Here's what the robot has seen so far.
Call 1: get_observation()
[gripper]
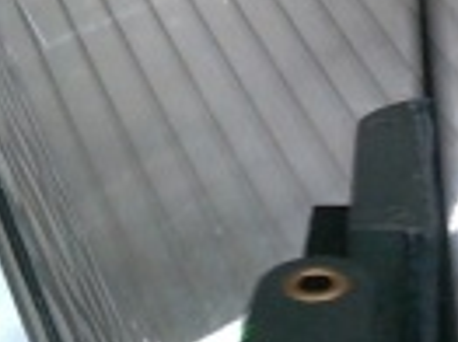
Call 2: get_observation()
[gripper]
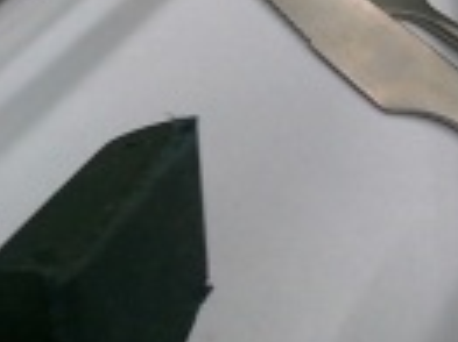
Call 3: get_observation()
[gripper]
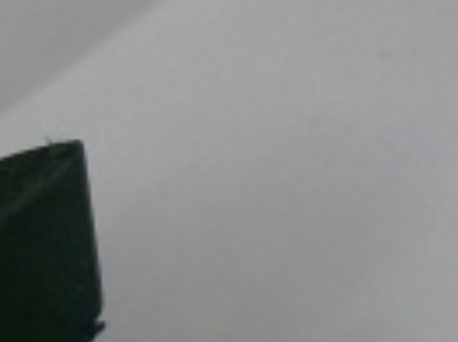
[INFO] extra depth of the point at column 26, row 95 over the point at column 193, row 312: 0.04 metres
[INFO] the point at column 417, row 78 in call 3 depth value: 0.19 metres
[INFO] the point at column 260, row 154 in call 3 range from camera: 0.18 metres
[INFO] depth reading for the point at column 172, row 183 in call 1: 0.19 metres
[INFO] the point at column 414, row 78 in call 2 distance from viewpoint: 0.18 metres
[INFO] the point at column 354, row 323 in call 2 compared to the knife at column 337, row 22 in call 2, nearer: The point at column 354, row 323 in call 2
